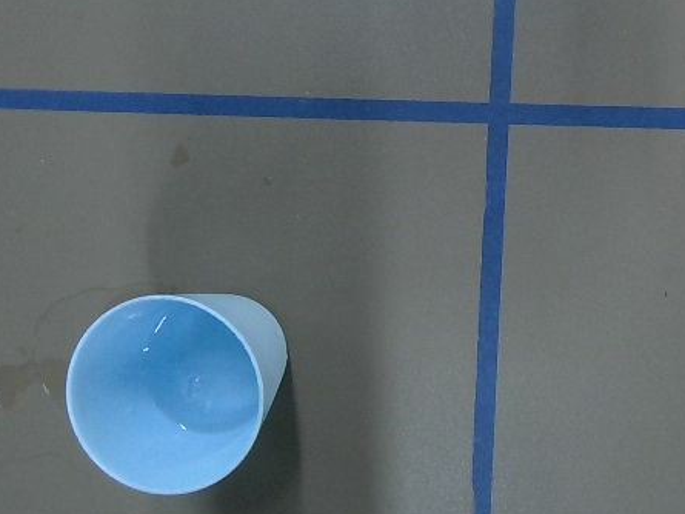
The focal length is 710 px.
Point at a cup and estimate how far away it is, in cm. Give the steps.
Position in the image: (174, 376)
Endpoints: (176, 296), (176, 493)
Apparent size = 493 - 296 = 197 px
Real size ≈ 8.8 cm
Distance = focal length · real size / apparent size = 710 · 8.8 / 197 = 31.7 cm
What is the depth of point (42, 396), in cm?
36.1
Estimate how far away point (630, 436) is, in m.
0.34
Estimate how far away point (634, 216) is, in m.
0.34
